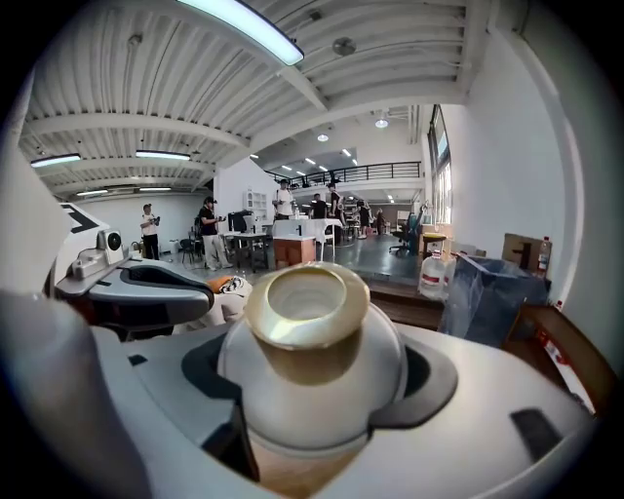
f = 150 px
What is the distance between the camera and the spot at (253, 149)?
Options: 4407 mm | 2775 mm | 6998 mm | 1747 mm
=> 2775 mm
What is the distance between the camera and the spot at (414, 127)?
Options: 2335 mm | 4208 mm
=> 4208 mm
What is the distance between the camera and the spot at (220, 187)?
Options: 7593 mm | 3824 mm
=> 3824 mm
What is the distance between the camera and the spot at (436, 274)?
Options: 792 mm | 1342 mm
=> 1342 mm
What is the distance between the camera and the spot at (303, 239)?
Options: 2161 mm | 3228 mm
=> 2161 mm
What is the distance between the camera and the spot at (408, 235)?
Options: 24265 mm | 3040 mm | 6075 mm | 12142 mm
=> 3040 mm
